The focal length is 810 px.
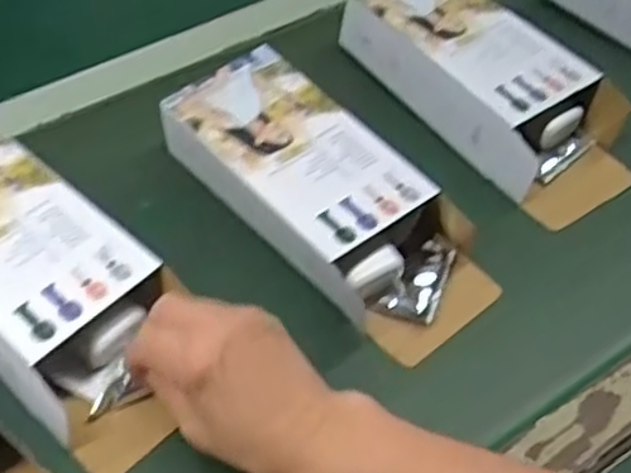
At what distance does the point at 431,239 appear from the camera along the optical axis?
0.585 m

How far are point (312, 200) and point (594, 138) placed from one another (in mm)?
258

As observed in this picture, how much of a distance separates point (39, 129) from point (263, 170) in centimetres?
20.9

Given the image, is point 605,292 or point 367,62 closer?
point 605,292

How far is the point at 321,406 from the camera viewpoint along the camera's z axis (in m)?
0.421

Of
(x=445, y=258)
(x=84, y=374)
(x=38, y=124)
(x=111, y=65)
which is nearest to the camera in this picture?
(x=84, y=374)

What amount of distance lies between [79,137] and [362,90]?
0.239 meters

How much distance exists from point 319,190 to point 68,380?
20.0 cm

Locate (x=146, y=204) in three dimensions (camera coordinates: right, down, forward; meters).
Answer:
(-0.125, -0.024, 0.597)

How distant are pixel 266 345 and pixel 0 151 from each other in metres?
0.250

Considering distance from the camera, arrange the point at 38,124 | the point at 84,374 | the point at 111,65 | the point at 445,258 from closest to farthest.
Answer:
the point at 84,374, the point at 445,258, the point at 38,124, the point at 111,65

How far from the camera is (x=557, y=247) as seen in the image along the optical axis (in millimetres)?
591

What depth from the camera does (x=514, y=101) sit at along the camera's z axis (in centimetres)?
60.4

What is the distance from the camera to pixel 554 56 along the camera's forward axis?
62.8 cm

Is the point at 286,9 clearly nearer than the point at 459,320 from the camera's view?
No

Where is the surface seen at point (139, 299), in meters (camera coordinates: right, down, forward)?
(-0.110, 0.039, 0.506)

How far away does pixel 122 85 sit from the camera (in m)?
0.678

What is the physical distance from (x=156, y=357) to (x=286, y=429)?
3.17 inches

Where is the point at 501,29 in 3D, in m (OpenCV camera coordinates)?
(0.146, -0.163, 0.645)

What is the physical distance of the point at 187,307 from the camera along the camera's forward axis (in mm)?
441

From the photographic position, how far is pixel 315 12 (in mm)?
715

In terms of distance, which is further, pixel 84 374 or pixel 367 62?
pixel 367 62

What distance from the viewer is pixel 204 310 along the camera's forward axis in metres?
0.437
